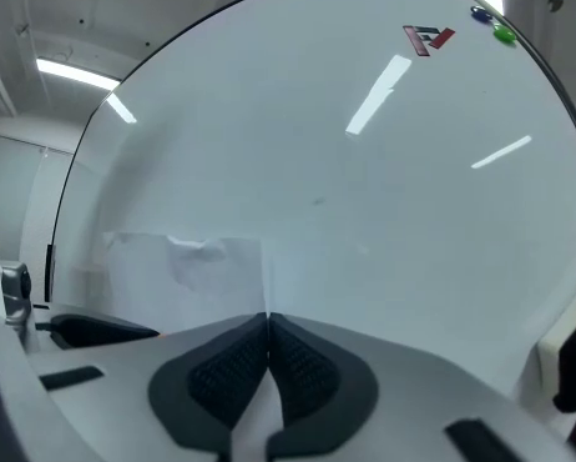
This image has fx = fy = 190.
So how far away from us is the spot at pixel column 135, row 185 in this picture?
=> 0.192 metres
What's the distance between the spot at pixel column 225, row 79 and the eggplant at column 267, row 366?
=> I don't see an eggplant.
